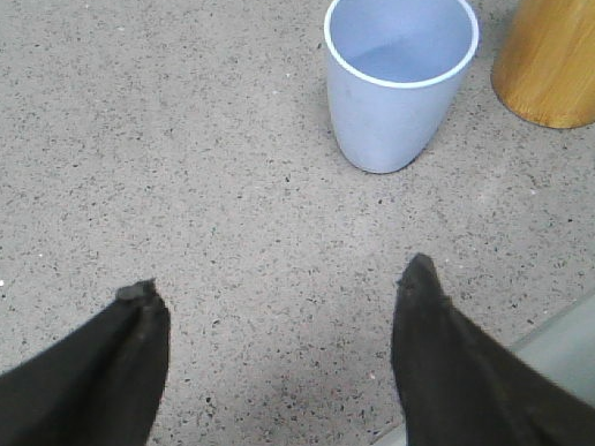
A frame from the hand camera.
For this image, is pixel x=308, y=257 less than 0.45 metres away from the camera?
Yes
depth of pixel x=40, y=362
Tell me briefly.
Maybe 0.081 metres.
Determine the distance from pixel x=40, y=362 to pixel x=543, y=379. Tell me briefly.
Looks like 0.071 metres.
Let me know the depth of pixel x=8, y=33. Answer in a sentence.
The depth is 0.434 metres.
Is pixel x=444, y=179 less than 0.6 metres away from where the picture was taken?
Yes
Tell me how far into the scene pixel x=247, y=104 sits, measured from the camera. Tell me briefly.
Roughly 0.398 metres.
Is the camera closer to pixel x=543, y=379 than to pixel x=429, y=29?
Yes
